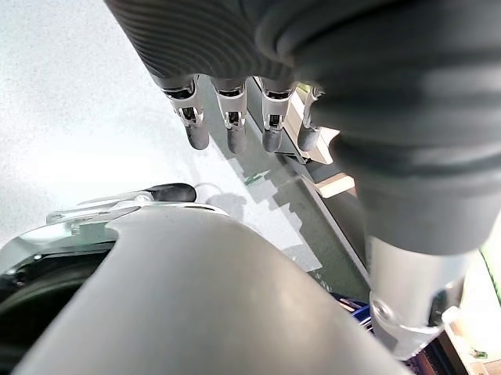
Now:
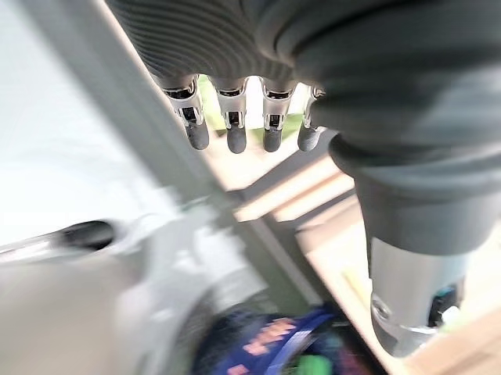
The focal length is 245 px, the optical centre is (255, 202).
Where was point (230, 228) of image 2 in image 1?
[289, 205]
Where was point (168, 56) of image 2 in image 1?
on the gripper
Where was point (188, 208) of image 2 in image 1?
[249, 182]
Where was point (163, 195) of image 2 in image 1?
[226, 167]
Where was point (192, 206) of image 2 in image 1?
[253, 180]
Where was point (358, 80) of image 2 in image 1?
on the gripper
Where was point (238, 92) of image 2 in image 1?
on the gripper
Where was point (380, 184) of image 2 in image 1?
on the gripper
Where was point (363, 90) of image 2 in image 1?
on the gripper
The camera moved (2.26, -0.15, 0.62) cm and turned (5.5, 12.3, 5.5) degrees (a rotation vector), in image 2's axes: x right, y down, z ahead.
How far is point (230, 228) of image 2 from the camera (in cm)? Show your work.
Match in image 1: (289, 205)
Lens distortion: small
Without the rotation = (289, 205) rotated by (-5.5, -12.3, -5.5) degrees = (237, 228)
Parallax in x = 237 - 230 = 7 px, too small to triangulate
Depth by eye ≈ 74.1 cm
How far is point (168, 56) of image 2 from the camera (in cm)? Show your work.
Match in image 1: it moves with the camera, so can't triangulate
Depth by eye ≈ 7.8 cm
